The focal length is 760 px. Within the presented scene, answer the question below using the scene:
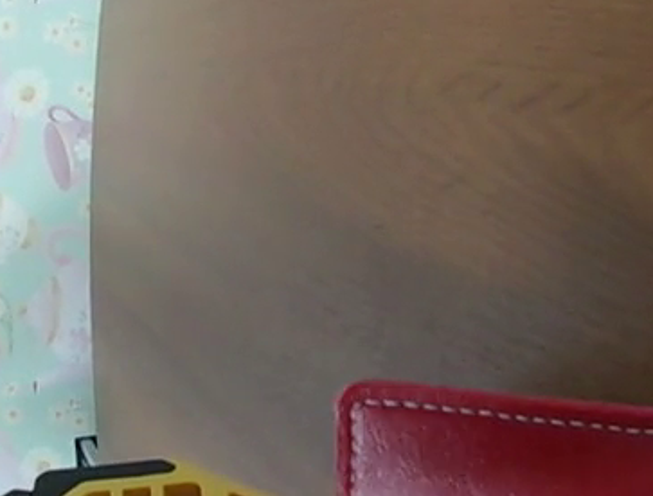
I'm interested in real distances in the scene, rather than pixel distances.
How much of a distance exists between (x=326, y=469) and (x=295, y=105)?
4.82 inches

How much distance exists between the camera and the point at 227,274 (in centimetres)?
30.9

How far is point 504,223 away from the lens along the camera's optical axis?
169 millimetres

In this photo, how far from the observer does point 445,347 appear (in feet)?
0.625

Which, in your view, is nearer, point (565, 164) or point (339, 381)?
point (565, 164)

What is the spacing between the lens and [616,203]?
0.464 feet

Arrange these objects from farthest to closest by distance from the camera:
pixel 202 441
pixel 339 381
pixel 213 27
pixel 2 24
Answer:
1. pixel 2 24
2. pixel 202 441
3. pixel 213 27
4. pixel 339 381

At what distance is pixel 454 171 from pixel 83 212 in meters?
0.470

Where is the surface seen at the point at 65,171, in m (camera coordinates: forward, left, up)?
(0.578, 0.209, 0.063)

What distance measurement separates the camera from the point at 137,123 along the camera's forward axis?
414 millimetres

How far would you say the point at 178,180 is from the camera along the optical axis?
1.166 ft

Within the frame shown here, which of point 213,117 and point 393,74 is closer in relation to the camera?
point 393,74

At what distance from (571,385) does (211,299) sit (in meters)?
0.200

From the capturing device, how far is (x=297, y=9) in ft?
0.819

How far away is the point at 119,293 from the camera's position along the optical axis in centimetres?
46.5

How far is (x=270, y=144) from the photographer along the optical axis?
270 millimetres

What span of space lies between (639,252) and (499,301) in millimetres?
42

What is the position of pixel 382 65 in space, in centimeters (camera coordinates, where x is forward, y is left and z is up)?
(20.7, -1.5, 5.1)

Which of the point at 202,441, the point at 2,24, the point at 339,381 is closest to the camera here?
the point at 339,381

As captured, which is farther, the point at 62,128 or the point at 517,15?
the point at 62,128

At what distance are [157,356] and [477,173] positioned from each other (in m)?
0.273

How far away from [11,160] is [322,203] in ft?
1.326

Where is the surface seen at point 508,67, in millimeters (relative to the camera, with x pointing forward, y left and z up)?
(165, -40, 41)
